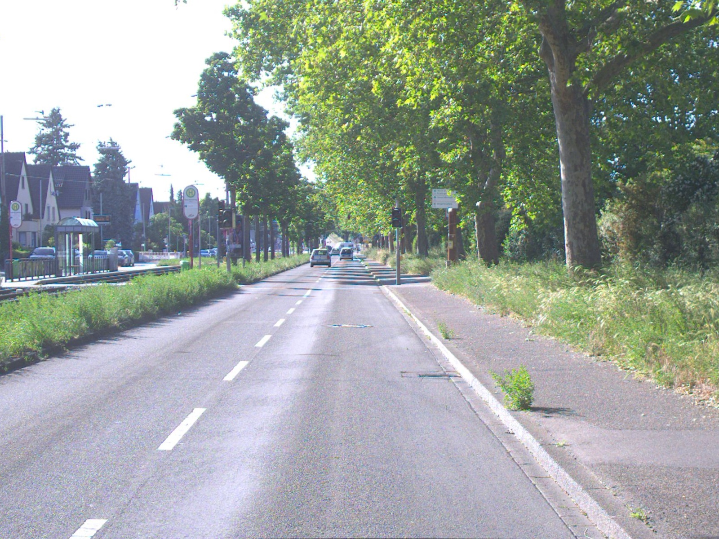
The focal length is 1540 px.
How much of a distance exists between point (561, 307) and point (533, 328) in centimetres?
351

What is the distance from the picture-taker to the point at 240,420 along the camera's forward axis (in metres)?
14.2

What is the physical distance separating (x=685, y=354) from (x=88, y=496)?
7390 mm

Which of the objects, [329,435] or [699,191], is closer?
[329,435]

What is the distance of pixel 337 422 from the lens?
1390 cm

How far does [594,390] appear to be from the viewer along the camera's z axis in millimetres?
15826

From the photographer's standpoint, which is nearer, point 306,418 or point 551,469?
point 551,469

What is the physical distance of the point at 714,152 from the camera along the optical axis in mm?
55611

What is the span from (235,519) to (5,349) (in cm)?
1052

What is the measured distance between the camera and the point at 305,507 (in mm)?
9330

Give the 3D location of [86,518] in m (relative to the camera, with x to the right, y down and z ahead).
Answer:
(-1.58, 1.43, 8.93)

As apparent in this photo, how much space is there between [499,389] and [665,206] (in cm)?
3789

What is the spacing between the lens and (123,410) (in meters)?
14.9

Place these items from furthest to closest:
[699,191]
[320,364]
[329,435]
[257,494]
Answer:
[699,191]
[320,364]
[329,435]
[257,494]

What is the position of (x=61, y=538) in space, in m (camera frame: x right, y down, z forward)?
(-1.62, 1.45, 8.38)

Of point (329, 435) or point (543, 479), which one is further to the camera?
point (329, 435)

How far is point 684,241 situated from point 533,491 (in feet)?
129

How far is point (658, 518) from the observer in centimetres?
852

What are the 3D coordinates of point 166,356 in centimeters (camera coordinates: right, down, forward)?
(-276, 123, 2197)

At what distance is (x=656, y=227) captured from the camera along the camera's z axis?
173ft

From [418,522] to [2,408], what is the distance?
7.48 metres

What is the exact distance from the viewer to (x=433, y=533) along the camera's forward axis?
8500 millimetres

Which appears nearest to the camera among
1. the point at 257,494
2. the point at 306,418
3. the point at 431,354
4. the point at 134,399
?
the point at 257,494
